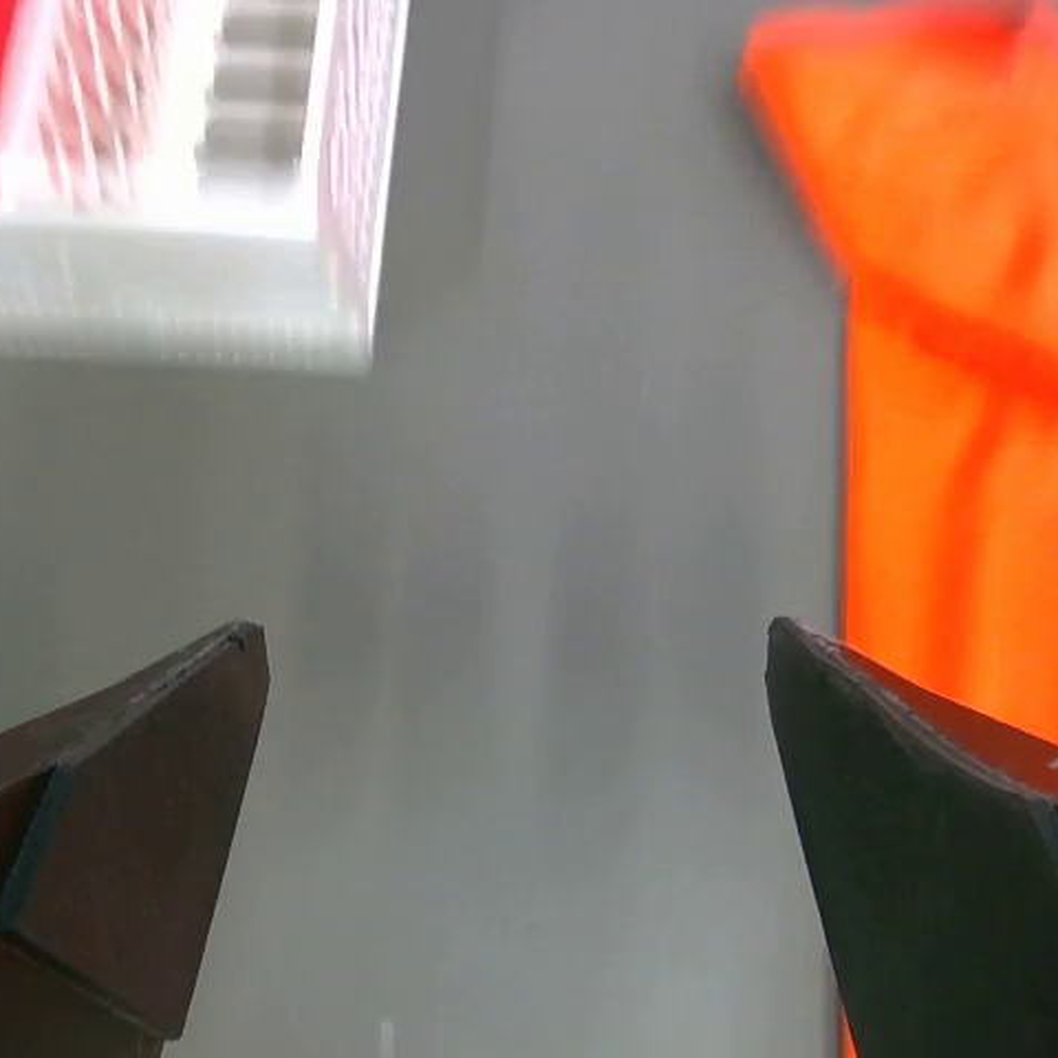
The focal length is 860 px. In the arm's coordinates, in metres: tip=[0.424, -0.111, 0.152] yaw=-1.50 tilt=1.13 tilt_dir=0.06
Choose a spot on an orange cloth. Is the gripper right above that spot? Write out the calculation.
Orange cloth: at (997, 170)
Where the gripper would land: (510, 693)
Offset right in the picture ≈ 0.159 m
Offset up in the picture ≈ 0.165 m
Picture right, in the arm's axes = (cos(yaw), sin(yaw)) = (cos(-1.50), sin(-1.50)) = (0.071, -0.997)
Picture up, in the arm's axes = (-sin(yaw), cos(yaw)) = (0.997, 0.071)
Move = offset right · picture right + offset up · picture up = 0.159 · (0.071, -0.997) + 0.165 · (0.997, 0.071) = (0.176, -0.147) m
Target = tip + move = (0.424, -0.111) + (0.176, -0.147) = (0.600, -0.258) m
Length of the move = √(0.176² + (-0.147)²) = 0.229 m
Lined up (within 0.02 m)? 0.229 ≥ 0.02, so no
